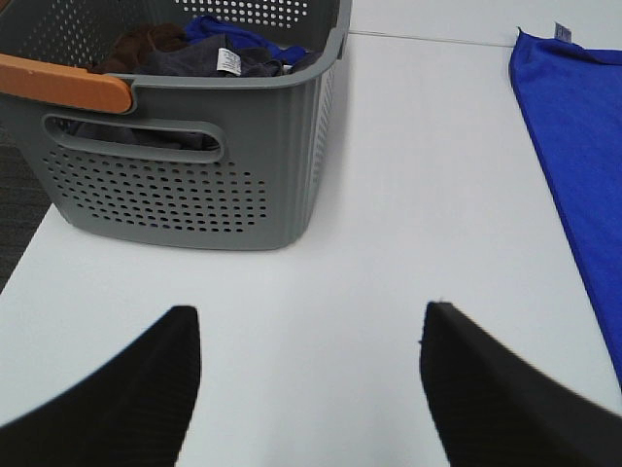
[request] Distance from the jaw tips to the grey perforated plastic basket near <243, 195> along the approach axis (millimetres)? Digits only.
[reply] 246
[request] need to line up on the orange bar near <26, 78>, how much each way
Give it in millimetres. Digits only. Count right and up as positive.
[reply] (-163, 45)
[request] What is the depth gap between the gripper fingertips and the orange bar near <26, 78>, along the approach direction only (millimetres)? Digits only.
[reply] 195
[request] If you want to line up with the grey perforated plastic basket, is it a left or a right move?
[reply] left
